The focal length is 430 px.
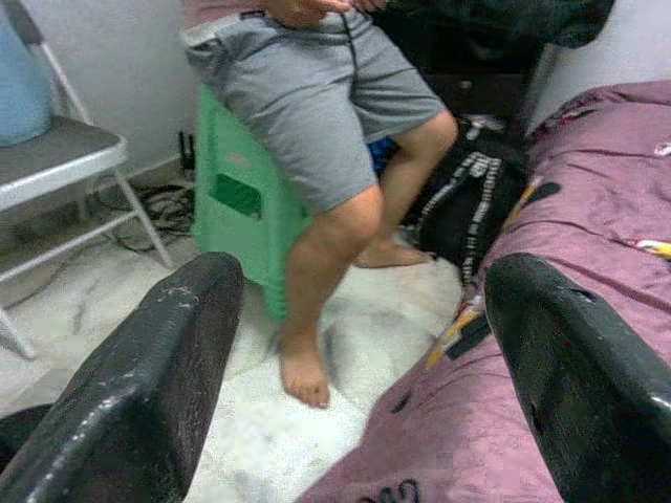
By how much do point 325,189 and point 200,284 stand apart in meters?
0.664

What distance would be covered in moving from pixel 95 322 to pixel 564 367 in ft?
3.754

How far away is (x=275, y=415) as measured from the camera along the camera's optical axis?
2.941 feet

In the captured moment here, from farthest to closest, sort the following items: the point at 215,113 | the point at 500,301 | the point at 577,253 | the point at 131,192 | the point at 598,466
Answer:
1. the point at 131,192
2. the point at 215,113
3. the point at 577,253
4. the point at 500,301
5. the point at 598,466

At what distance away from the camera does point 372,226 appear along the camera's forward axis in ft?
2.481

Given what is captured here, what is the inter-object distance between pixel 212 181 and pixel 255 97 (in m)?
0.343

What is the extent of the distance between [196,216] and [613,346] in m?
1.121

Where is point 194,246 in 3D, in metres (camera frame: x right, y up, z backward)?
(-0.425, 0.014, -1.270)

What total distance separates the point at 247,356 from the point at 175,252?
0.440m

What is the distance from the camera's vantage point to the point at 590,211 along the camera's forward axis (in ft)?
2.696

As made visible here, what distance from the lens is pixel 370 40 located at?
0.884 metres

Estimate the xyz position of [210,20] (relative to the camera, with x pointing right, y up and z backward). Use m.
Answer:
(-0.223, 0.403, -0.743)

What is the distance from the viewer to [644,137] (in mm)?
1078

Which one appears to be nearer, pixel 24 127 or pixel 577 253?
pixel 577 253

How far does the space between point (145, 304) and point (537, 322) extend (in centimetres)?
6.9

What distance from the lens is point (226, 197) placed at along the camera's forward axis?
3.406ft

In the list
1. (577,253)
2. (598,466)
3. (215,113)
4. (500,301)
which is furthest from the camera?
(215,113)

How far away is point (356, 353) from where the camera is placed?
105.0 cm

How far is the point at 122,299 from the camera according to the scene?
3.559 ft

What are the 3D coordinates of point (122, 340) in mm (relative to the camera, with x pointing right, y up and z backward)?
(-31, -13, -62)

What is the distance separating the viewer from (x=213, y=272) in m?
0.083

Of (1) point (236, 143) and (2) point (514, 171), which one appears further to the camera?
(2) point (514, 171)

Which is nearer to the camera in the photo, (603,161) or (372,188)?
(372,188)
